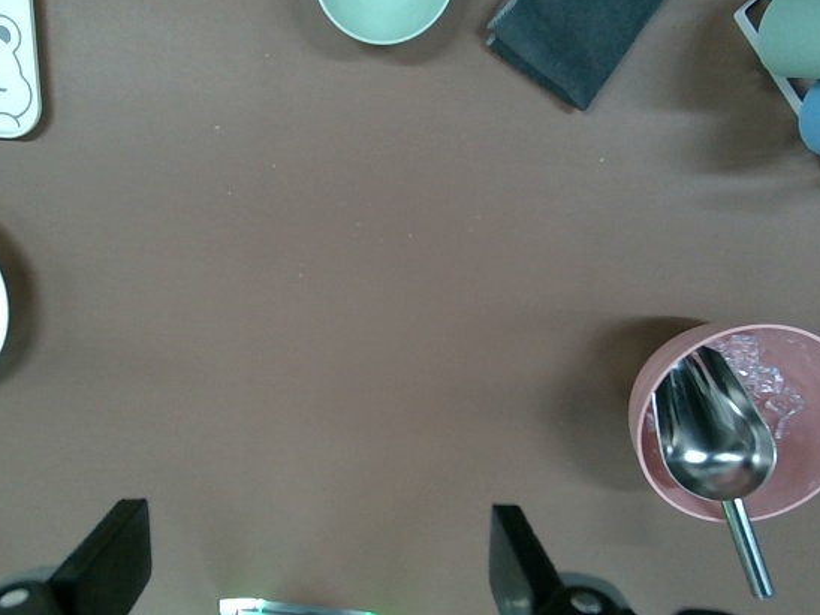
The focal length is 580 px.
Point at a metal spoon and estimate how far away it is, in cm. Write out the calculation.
Position in the image: (720, 452)
Edge pixels: (698, 495), (775, 447)
Apparent size = sqrt((775 - 698)^2 + (495 - 447)^2) = 91 px
True size: about 8.3 cm
Depth = focal length * true size / apparent size = 580 * 8.3 / 91 = 52.9 cm
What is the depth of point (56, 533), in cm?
69.0
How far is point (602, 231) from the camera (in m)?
0.575
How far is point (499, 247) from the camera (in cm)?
58.3
